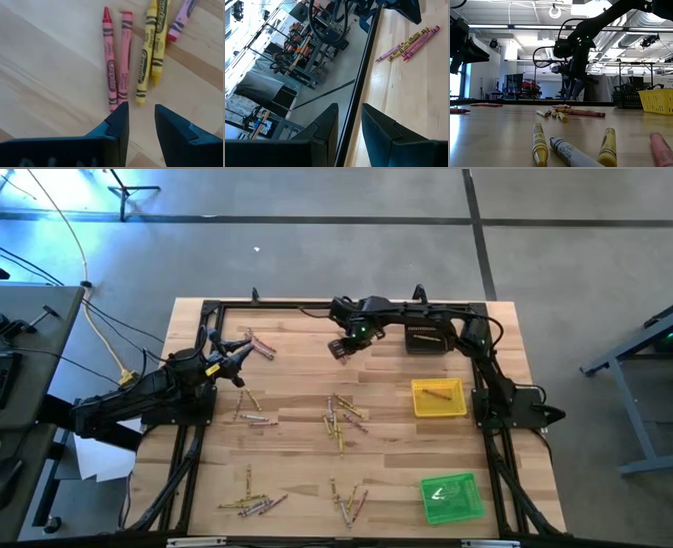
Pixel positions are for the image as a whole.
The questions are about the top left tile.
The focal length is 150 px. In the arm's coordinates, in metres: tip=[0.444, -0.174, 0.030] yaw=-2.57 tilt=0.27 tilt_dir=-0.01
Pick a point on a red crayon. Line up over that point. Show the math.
Red crayon: at (108, 59)
Where the gripper would land: (150, 96)
Error right in the image ≈ -0.036 m
Error up in the image ≈ 0.034 m
Image right, in the arm's axes = (cos(yaw), sin(yaw)) = (cos(-2.57), sin(-2.57)) = (-0.841, -0.541)
Image up, in the arm's axes = (-sin(yaw), cos(yaw)) = (0.541, -0.841)
Move = error right × image right + error up × image up = -0.036 × (-0.841, -0.541) + 0.034 × (0.541, -0.841) = (0.049, -0.009) m
New position = tip + move = (0.444, -0.174) + (0.049, -0.009) = (0.493, -0.183) m
Length of the move = √(0.049² + (-0.009)²) = 0.050 m
Lined up before the move (within 0.02 m)? 0.050 ≥ 0.02, so no
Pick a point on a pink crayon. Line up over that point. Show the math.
Pink crayon: at (124, 58)
Where the gripper would land: (150, 96)
Error right in the image ≈ -0.023 m
Error up in the image ≈ 0.035 m
Image right, in the arm's axes = (cos(yaw), sin(yaw)) = (cos(-2.57), sin(-2.57)) = (-0.841, -0.541)
Image up, in the arm's axes = (-sin(yaw), cos(yaw)) = (0.541, -0.841)
Move = error right × image right + error up × image up = -0.023 × (-0.841, -0.541) + 0.035 × (0.541, -0.841) = (0.038, -0.017) m
New position = tip + move = (0.444, -0.174) + (0.038, -0.017) = (0.482, -0.191) m
Length of the move = √(0.038² + (-0.017)²) = 0.042 m
Lined up before the move (within 0.02 m)? 0.042 ≥ 0.02, so no
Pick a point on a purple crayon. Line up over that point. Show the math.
Purple crayon: at (182, 18)
Where the gripper would land: (150, 96)
Error right in the image ≈ 0.022 m
Error up in the image ≈ 0.066 m
Image right, in the arm's axes = (cos(yaw), sin(yaw)) = (cos(-2.57), sin(-2.57)) = (-0.841, -0.541)
Image up, in the arm's axes = (-sin(yaw), cos(yaw)) = (0.541, -0.841)
Move = error right × image right + error up × image up = 0.022 × (-0.841, -0.541) + 0.066 × (0.541, -0.841) = (0.017, -0.067) m
New position = tip + move = (0.444, -0.174) + (0.017, -0.067) = (0.461, -0.241) m
Length of the move = √(0.017² + (-0.067)²) = 0.069 m
Lined up before the move (within 0.02 m)? 0.069 ≥ 0.02, so no
